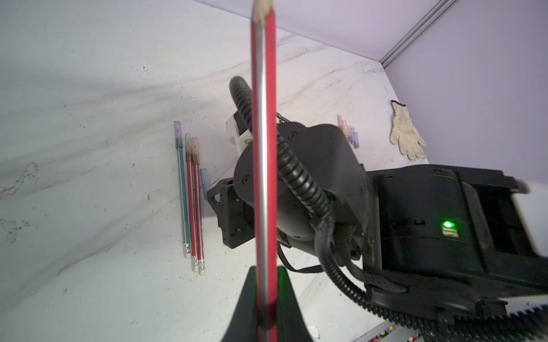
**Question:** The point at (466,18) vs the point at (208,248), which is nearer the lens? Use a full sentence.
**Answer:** In the comparison between the point at (466,18) and the point at (208,248), the closer to the camera is the point at (208,248).

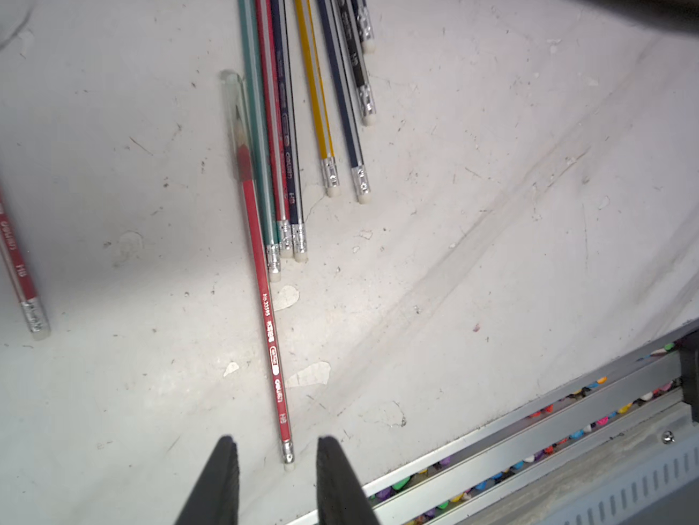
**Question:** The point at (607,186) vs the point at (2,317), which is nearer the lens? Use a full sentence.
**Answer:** In the comparison between the point at (607,186) and the point at (2,317), the closer to the camera is the point at (2,317).

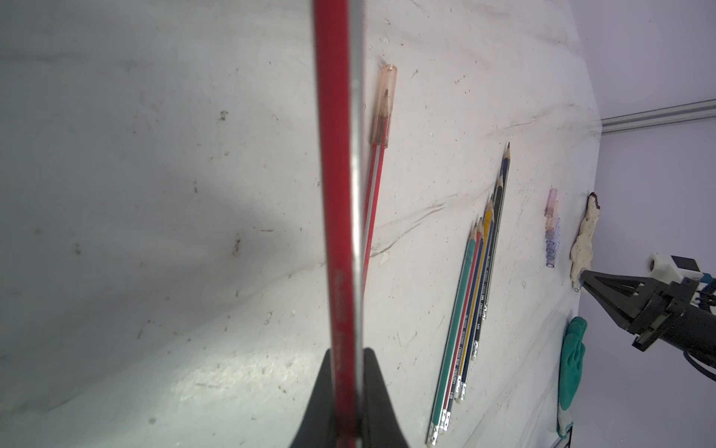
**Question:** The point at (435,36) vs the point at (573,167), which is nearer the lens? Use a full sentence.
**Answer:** In the comparison between the point at (435,36) and the point at (573,167), the closer to the camera is the point at (435,36).

